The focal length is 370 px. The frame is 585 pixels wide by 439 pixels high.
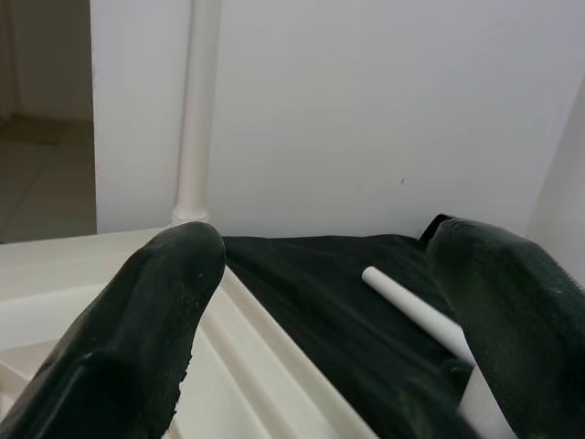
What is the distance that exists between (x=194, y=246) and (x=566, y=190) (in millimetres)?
938

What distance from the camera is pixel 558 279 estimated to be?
2.52 inches

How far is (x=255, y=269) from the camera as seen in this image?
0.54 metres

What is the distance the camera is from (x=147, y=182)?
48.1cm

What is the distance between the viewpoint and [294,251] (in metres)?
0.61

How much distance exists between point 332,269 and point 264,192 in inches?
6.40

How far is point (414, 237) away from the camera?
77.6cm

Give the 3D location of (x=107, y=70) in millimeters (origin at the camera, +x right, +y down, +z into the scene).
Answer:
(-221, -171, 424)

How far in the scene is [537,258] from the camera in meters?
0.07

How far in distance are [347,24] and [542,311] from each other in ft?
1.78

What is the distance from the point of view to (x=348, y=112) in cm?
57.5

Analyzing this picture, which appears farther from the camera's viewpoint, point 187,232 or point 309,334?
point 309,334

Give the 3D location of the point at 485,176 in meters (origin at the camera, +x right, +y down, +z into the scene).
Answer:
(0.404, -0.093, 0.802)

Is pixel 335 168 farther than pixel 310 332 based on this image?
Yes

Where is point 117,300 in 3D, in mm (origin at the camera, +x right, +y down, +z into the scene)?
(-30, 14, 62)

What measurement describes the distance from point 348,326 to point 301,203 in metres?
0.22

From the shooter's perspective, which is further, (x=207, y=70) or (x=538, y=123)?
(x=538, y=123)

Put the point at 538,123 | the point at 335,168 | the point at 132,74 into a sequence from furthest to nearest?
the point at 538,123 > the point at 335,168 > the point at 132,74

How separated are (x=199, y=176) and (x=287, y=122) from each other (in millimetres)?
148

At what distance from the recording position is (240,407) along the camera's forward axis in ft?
1.06

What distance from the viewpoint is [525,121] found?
79.1cm

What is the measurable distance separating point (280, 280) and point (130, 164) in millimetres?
250

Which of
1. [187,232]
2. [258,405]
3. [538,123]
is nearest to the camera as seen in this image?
[187,232]
